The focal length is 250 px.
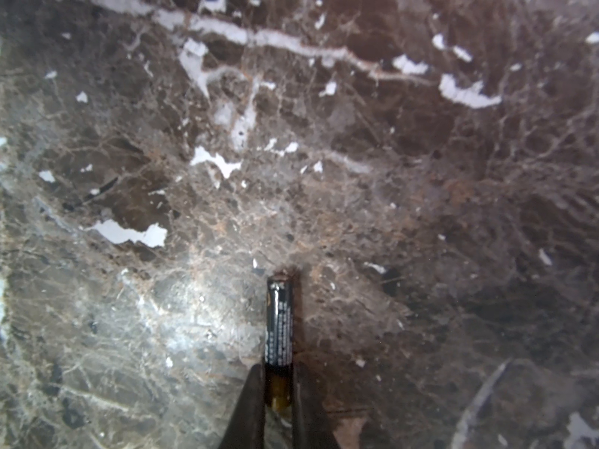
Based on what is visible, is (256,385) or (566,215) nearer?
(256,385)

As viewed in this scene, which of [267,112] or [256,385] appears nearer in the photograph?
[256,385]

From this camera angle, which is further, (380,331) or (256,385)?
(380,331)

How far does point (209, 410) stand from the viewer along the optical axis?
3.77 inches

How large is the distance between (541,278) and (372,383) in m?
0.07

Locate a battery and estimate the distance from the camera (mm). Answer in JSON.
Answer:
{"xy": [279, 323], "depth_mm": 89}

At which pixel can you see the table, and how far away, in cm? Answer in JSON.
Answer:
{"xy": [115, 155], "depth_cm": 9.6}

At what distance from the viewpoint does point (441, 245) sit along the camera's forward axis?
9.6cm

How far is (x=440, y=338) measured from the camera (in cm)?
9.6

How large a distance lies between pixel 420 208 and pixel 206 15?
0.11 metres

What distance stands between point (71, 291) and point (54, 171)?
1.86 inches

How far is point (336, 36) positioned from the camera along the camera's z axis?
0.10 m

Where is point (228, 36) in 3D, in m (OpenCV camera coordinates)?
(-0.028, -0.067, 0.096)

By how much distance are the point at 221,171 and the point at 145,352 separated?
75 millimetres

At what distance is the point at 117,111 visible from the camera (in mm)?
96

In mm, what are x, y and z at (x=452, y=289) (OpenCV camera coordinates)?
(55, 22, 96)

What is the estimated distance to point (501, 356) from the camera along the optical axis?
9.6 centimetres

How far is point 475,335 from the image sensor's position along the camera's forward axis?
0.10 meters

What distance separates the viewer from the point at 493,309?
9.6 cm
